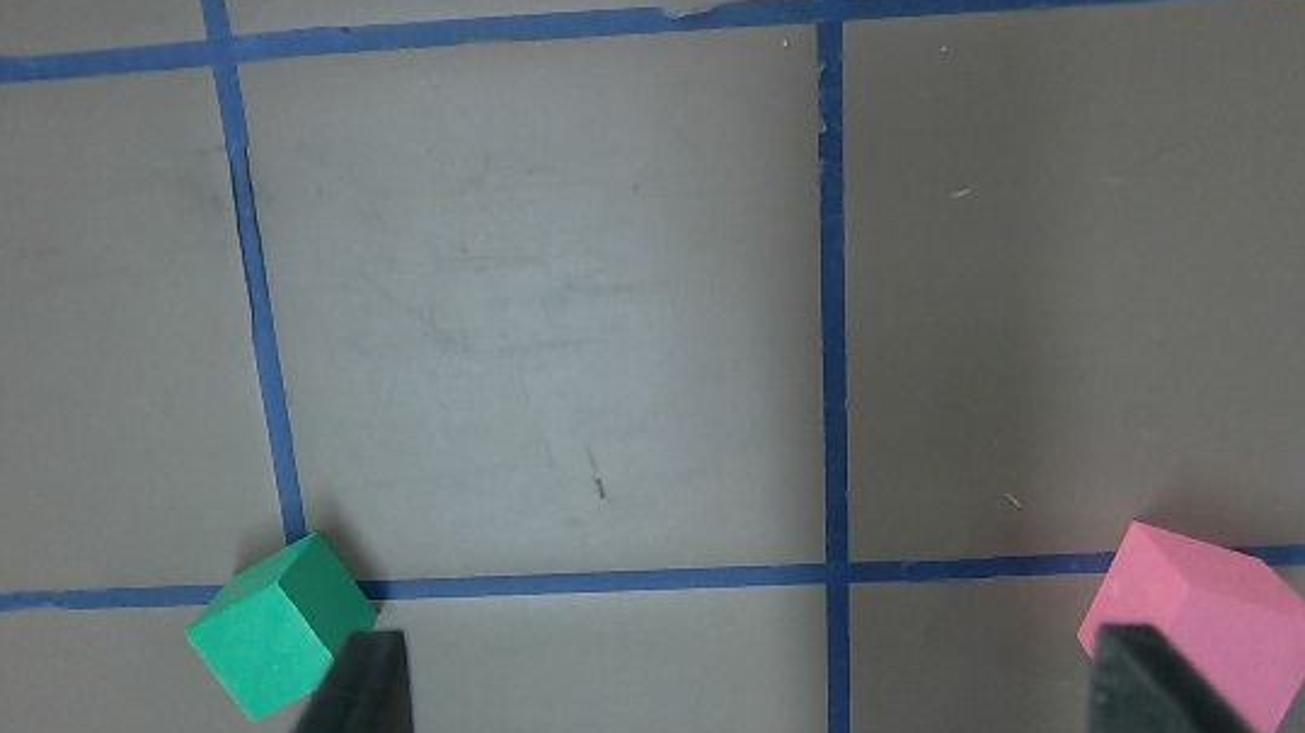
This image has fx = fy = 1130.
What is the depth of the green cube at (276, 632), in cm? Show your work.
True size ≈ 6.7 cm
Edge pixels: (218, 676), (352, 576)
Size in the image = sqrt((352 - 218)^2 + (676 - 576)^2) = 167 px
Distance = focal length * true size / size in the image = 1130 * 6.7 / 167 = 45.3 cm
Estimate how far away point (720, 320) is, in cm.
46.9
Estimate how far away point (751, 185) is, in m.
0.454
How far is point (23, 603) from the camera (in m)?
0.519
